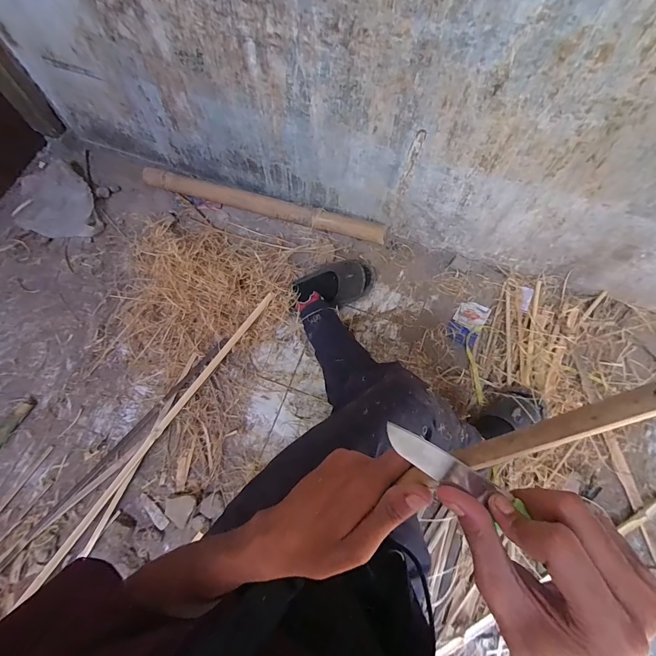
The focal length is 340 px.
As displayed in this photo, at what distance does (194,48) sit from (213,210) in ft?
1.603

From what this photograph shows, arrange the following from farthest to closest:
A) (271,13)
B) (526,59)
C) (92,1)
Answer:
(92,1)
(271,13)
(526,59)

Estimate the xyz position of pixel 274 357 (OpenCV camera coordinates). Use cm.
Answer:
(-16.4, 9.0, 104.1)

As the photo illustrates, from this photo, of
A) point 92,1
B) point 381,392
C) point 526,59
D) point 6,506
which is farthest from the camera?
point 6,506

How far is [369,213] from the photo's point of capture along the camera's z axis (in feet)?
3.768

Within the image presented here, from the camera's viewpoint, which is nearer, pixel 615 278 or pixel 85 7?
pixel 85 7

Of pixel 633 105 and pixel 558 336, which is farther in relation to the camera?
pixel 558 336

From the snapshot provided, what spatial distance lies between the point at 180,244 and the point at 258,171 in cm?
38.8

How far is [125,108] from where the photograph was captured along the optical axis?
113.5 centimetres

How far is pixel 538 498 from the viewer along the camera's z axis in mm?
213

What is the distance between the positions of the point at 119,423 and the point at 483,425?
3.363 ft

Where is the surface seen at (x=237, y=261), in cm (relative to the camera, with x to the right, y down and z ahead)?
(-27.3, -20.2, 103.8)

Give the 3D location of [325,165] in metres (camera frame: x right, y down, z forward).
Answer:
(-0.006, -0.486, 1.026)

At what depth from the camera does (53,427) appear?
1.015 m

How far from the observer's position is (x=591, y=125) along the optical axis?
68.3 cm

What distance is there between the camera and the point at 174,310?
1.001 metres

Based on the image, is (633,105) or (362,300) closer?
(633,105)

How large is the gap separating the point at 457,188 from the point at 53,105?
4.846 feet

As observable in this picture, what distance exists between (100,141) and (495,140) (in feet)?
4.711

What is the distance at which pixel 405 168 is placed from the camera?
0.936 m

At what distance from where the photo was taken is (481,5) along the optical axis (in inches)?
22.79

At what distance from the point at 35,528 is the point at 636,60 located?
1.644m

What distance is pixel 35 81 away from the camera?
45.81 inches
